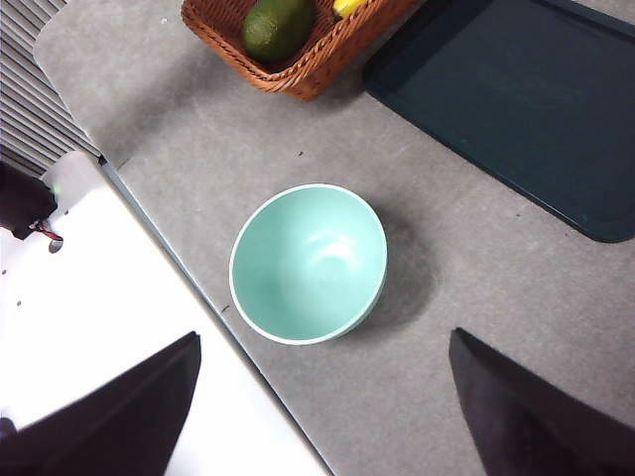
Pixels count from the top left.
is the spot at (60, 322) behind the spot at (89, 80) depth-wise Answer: No
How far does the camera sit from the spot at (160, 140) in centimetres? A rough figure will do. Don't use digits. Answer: Forty-nine centimetres
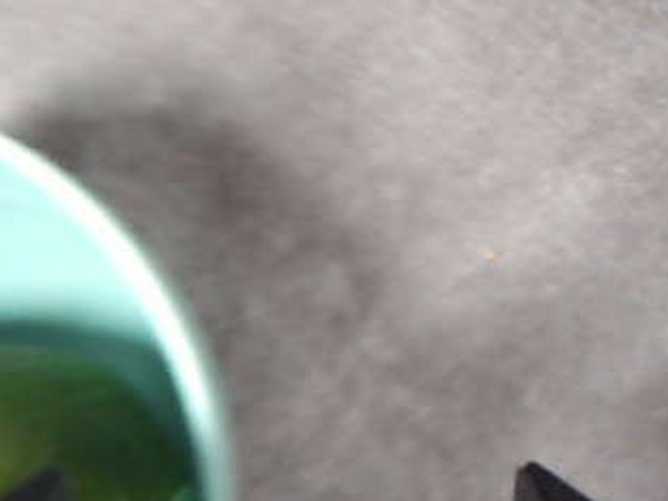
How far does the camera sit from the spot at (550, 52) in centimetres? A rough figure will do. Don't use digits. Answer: Seventeen centimetres
